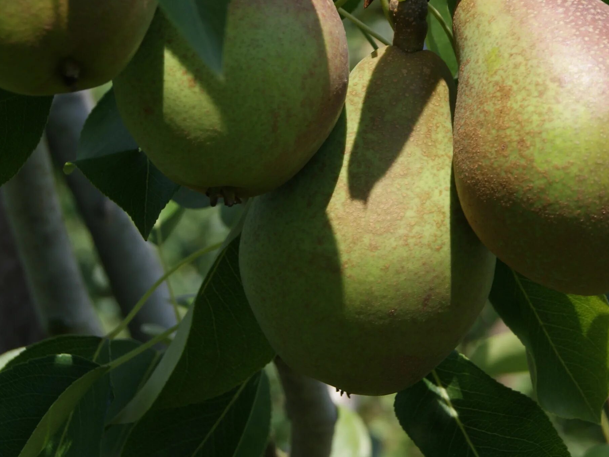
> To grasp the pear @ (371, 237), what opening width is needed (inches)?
About 2.7 in, judging by the image.
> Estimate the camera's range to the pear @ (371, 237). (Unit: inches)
The pear @ (371, 237) sits about 15.9 in away.
